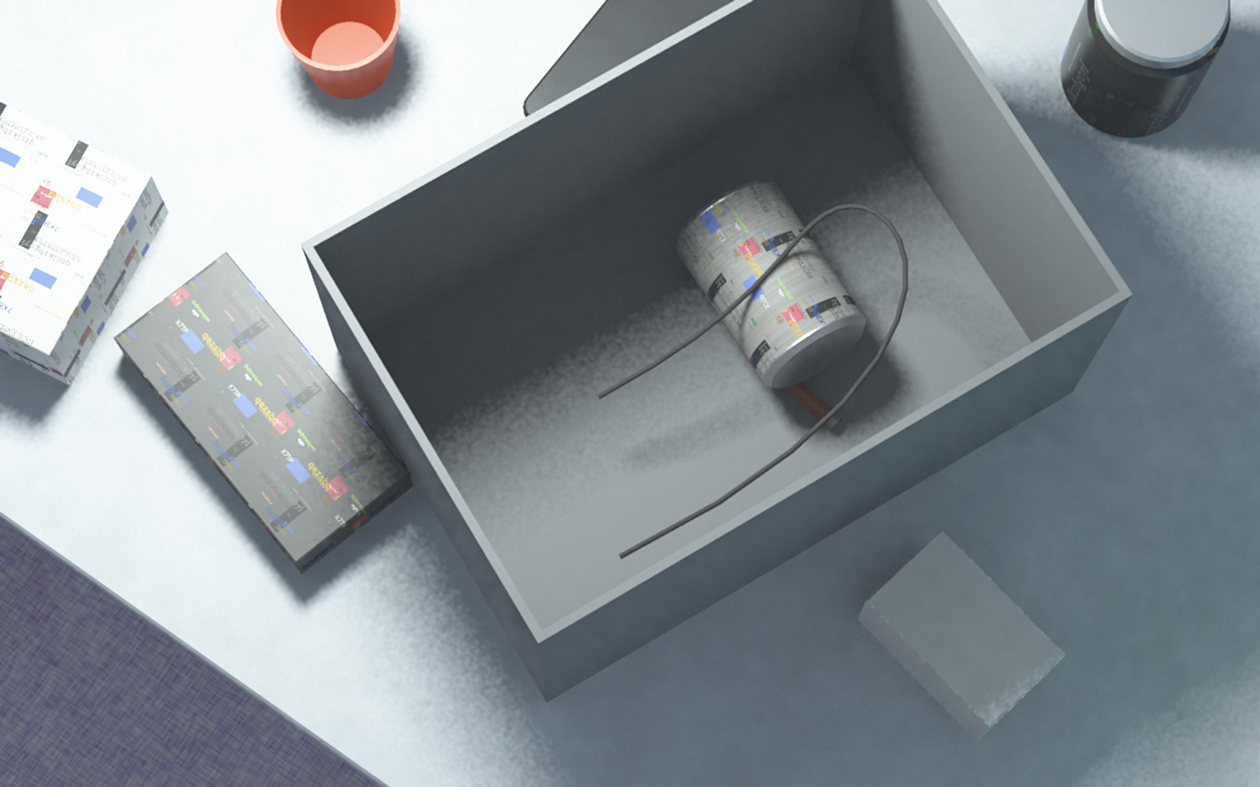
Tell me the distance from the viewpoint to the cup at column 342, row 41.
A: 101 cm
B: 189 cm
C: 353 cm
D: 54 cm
B
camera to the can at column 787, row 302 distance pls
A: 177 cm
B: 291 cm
A
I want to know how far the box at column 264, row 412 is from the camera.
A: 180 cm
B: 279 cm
A
